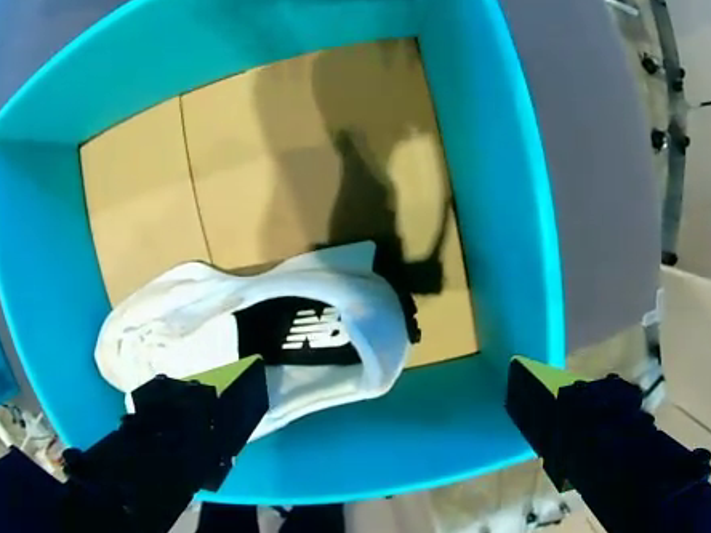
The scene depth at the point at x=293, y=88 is 25 cm.
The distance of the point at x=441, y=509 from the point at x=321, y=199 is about 171 cm.
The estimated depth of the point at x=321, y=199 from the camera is 26 cm.
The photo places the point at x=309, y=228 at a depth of 27 cm.
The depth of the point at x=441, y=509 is 133 cm.
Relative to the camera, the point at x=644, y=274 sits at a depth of 27 cm.
